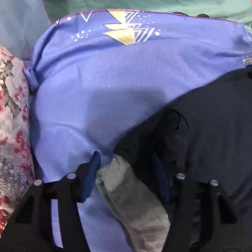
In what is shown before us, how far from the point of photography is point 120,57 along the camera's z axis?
150 mm

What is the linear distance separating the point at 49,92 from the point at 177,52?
215mm

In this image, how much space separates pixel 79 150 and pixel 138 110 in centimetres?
8.7

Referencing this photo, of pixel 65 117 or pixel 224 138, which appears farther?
pixel 65 117

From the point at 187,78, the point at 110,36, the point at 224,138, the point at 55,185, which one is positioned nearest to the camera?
the point at 55,185

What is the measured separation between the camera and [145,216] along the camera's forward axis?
3.43 inches

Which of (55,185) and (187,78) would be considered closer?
(55,185)

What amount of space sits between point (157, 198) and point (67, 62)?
0.757 ft

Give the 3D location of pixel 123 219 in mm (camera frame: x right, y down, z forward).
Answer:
(-2, 97, 96)

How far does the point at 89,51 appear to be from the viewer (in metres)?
0.163

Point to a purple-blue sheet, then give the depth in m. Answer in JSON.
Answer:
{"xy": [115, 87], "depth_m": 0.145}

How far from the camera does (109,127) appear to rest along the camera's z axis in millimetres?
136

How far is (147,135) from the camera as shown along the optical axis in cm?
12.2

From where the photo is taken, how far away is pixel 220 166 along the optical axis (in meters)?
0.104

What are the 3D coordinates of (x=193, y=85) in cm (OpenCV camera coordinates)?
(9.0, -5.4, 13.3)

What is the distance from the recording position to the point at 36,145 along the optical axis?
0.519ft

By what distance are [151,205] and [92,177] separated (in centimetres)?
6.0

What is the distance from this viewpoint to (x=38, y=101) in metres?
0.170
